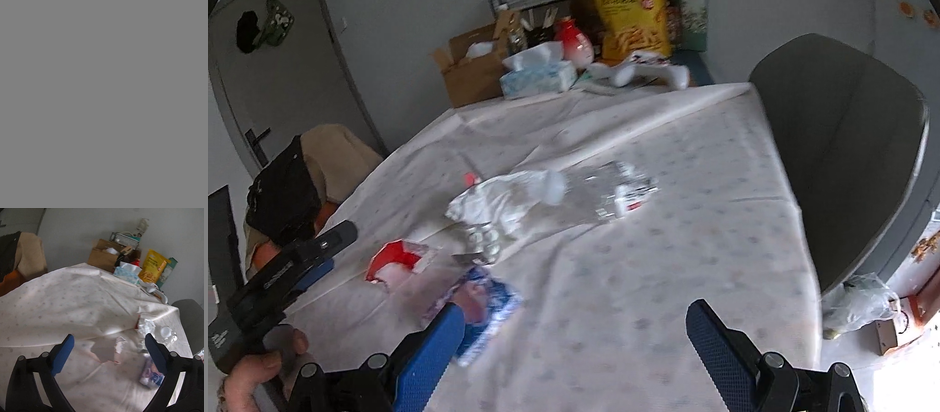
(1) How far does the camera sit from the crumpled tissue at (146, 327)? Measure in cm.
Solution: 21.7
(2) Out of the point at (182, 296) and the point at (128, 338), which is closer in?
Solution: point at (128, 338)
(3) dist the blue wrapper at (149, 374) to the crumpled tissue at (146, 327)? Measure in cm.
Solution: 11.4
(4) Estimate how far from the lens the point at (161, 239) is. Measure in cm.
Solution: 63.1
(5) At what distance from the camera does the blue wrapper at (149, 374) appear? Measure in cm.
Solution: 14.0
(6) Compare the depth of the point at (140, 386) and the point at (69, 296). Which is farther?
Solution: point at (69, 296)
